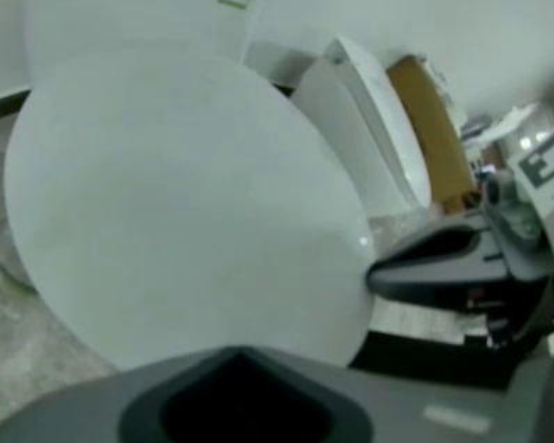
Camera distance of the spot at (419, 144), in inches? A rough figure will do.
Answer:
44 in
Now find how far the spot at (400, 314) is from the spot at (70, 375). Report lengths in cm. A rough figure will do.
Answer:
179 cm
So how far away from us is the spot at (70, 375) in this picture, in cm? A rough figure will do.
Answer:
32 cm
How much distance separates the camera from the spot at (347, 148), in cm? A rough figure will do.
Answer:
75 cm
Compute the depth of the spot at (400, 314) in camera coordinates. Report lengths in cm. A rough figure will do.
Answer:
133 cm
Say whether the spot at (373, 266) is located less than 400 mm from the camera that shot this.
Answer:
Yes
